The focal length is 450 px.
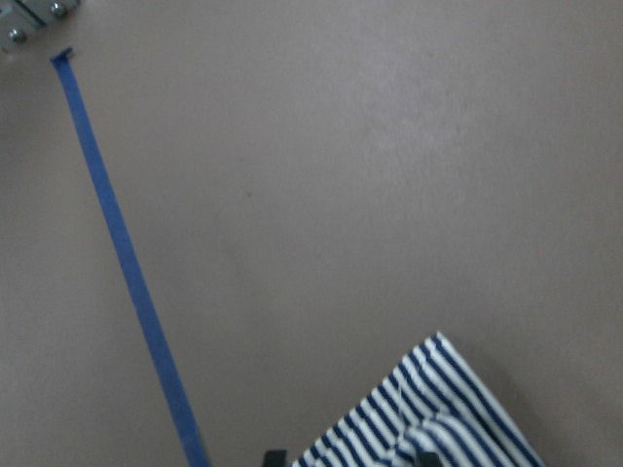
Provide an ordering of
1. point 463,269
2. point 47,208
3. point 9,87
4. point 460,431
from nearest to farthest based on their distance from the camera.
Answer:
1. point 460,431
2. point 463,269
3. point 47,208
4. point 9,87

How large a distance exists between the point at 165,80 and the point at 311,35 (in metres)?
0.09

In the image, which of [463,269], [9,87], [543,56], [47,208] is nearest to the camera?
[463,269]

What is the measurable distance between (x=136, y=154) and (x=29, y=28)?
135mm

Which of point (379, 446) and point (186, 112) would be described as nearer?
point (379, 446)

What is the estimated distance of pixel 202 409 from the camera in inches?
8.09

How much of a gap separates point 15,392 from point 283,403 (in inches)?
5.78

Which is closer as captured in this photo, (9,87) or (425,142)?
(425,142)

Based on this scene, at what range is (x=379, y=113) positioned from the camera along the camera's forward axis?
23.1cm

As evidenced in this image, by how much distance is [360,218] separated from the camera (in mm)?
217

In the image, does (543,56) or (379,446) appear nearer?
(379,446)

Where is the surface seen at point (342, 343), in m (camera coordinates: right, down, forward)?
(0.013, 0.050, 0.200)

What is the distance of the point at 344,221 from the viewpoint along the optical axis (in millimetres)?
218

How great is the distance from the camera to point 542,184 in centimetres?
20.1

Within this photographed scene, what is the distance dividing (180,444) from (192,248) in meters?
0.09

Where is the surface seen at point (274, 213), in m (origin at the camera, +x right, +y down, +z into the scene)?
(-0.019, -0.009, 0.228)

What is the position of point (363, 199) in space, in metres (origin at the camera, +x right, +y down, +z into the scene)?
(0.025, -0.016, 0.219)

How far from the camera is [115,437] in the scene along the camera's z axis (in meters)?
0.21

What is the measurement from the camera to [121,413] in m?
0.21

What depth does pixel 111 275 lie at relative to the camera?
240 millimetres

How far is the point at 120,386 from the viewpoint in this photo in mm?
220

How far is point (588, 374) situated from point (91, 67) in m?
0.32

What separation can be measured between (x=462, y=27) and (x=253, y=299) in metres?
0.18
